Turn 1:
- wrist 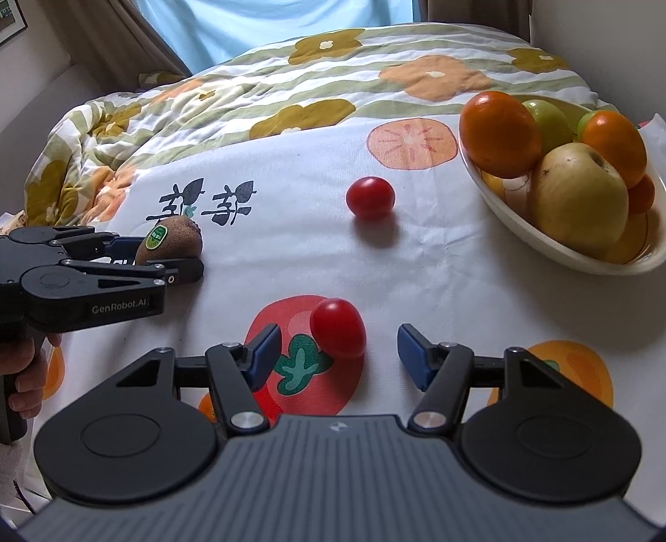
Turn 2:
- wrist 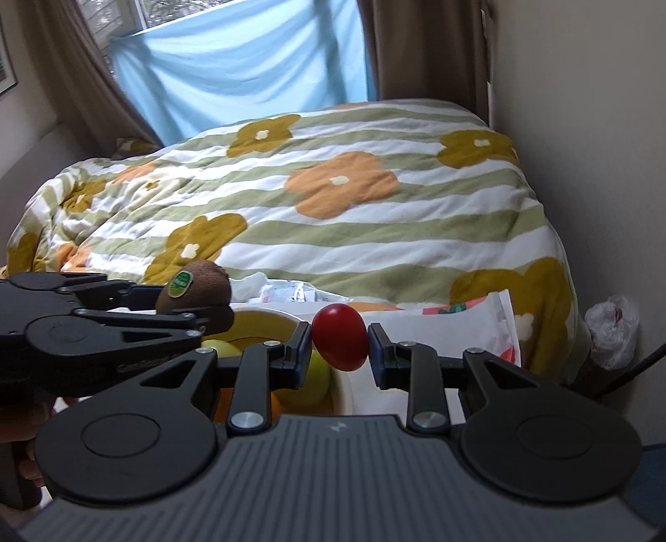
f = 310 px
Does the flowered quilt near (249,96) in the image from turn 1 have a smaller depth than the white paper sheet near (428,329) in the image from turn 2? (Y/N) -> N.
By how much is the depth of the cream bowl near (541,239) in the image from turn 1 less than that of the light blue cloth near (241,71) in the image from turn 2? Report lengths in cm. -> 111.6 cm.
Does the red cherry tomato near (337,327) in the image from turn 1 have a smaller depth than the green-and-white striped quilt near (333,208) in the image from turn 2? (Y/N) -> Y.
